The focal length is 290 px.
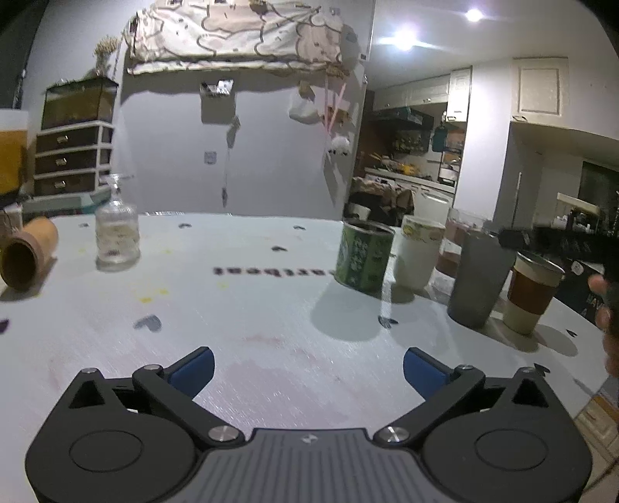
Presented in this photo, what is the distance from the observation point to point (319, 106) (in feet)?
3.668

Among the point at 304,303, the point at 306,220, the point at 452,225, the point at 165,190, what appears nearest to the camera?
the point at 304,303

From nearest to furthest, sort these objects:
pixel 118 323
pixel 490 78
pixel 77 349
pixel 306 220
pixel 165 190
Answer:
pixel 77 349 → pixel 118 323 → pixel 306 220 → pixel 165 190 → pixel 490 78

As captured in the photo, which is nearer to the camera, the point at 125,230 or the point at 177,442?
the point at 177,442

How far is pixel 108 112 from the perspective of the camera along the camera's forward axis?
0.812 m

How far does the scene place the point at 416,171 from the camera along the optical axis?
2.783 meters

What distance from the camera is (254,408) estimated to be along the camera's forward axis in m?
0.182

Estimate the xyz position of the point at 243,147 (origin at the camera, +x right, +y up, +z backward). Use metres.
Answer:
(-0.278, 0.582, -1.126)

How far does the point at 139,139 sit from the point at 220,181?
16.77 inches

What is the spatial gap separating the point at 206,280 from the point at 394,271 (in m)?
0.265

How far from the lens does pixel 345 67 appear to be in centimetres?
104.9

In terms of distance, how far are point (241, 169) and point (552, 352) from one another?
1.233 metres

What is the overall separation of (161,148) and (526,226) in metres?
2.324

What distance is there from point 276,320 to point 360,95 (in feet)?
4.171

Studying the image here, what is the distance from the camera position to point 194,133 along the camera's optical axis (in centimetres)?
103.9

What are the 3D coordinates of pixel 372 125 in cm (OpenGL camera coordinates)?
(77.7, 191.9, -311.4)

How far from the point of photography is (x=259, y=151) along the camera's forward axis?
45.41 inches

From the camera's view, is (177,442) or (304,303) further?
(304,303)

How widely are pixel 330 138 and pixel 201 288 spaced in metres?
1.111

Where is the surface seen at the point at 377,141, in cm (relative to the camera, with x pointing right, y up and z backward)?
(84.1, 175.1, -320.6)

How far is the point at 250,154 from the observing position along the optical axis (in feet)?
3.767

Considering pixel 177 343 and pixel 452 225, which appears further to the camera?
pixel 452 225

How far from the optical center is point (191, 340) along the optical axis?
23.6 centimetres
